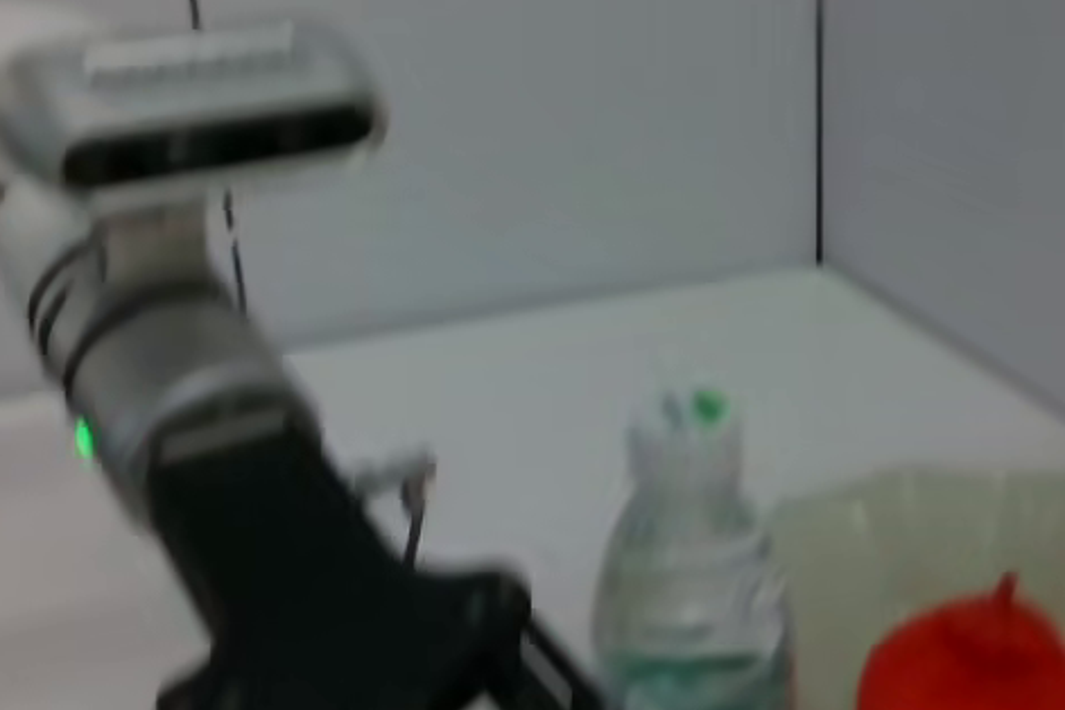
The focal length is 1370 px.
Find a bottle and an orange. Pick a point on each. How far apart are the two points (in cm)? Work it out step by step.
Bottle: pixel (699, 631), depth ≈ 37.8 cm
Orange: pixel (980, 699), depth ≈ 44.3 cm
Difference across the image ≈ 10.3 cm
Depth difference = 44.3 - 37.8 = 6.5 cm
Straight-line distance = √(difference across the image² + depth difference²) = √(10.3² + 6.5²) = 12.2 cm
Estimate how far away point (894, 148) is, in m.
0.860
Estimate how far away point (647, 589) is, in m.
0.381
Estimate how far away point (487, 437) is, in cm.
75.0
